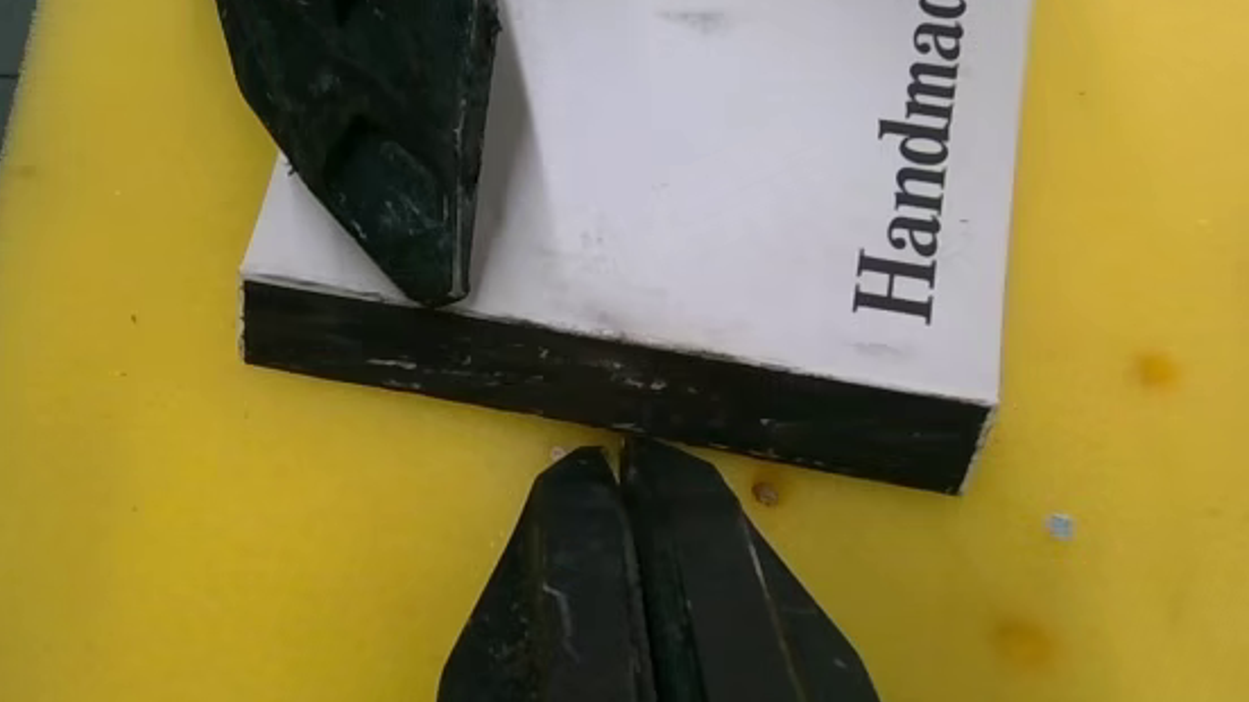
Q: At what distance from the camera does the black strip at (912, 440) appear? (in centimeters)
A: 9.4 centimeters
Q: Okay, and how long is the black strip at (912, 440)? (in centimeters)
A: 8.2 centimeters
